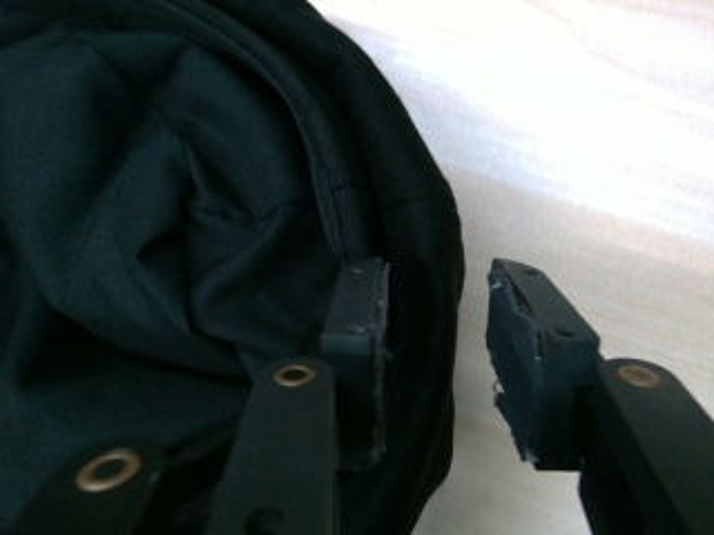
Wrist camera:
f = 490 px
- Find the distance between the surface at (527, 382) and the hat located at (148, 224).
A) 11 cm
B) 5 cm
C) 50 cm
D) 23 cm
- A
- In this image, is the hat located at (148, 224) over 30 cm away from the camera?
A) No
B) Yes
- A
- How far is the surface at (527, 201) beyond the surface at (362, 458) as seen from the camera?
A) 17 cm
B) 9 cm
- B
- Which lies at a shorter distance from the camera: the surface at (527, 382) or the surface at (217, 132)?
A) the surface at (527, 382)
B) the surface at (217, 132)
- A
- How far away does the surface at (181, 328) sit from the point where this was shot?
A) 13 cm
B) 25 cm
- A
- I want to know how far the surface at (226, 34) is from the camera.
A) 14 cm
B) 21 cm
- A
- Estimate the true distance between the surface at (433, 250) and the surface at (217, 132).
A) 8 cm
B) 12 cm
- A
- Please report the distance between the lens and the surface at (433, 250).
A) 11 cm
B) 17 cm
- A
